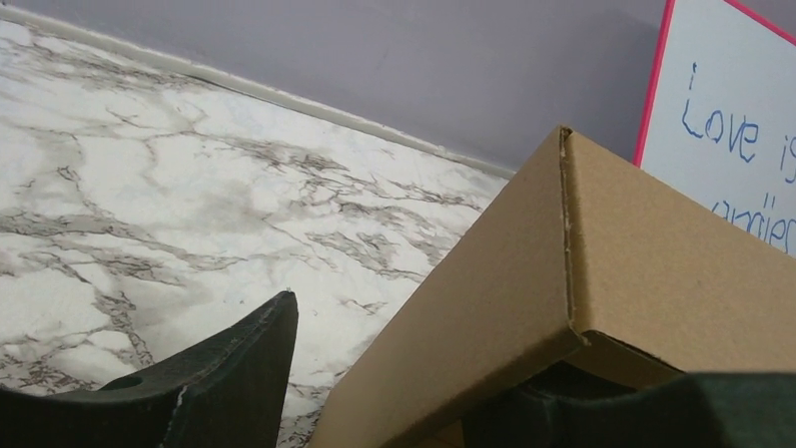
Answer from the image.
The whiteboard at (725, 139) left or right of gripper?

right

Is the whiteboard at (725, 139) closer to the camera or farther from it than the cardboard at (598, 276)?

farther

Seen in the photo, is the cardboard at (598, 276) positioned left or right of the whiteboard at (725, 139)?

left

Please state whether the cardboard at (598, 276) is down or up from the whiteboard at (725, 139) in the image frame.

down

